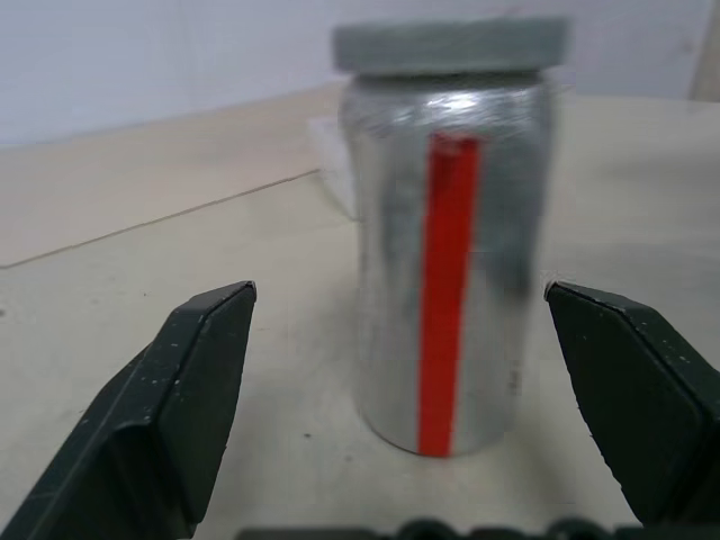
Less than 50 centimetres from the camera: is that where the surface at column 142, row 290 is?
Yes.
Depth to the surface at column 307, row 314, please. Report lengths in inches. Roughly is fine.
~7 inches.
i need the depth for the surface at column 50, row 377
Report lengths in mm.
~162 millimetres.
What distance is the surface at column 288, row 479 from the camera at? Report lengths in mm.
~122 millimetres.
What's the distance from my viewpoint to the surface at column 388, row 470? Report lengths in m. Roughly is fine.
~0.12 metres.
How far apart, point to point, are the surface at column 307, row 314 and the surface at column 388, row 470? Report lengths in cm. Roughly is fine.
~8 centimetres.
